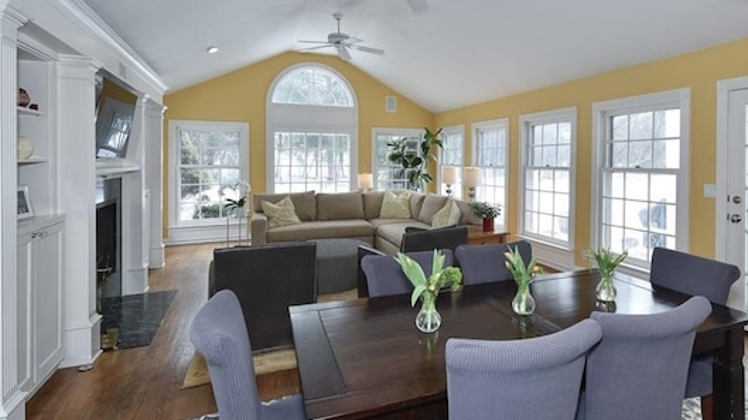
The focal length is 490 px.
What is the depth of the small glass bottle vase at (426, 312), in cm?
183.2
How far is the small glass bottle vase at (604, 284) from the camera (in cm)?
220.3
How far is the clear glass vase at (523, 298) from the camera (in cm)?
201.6
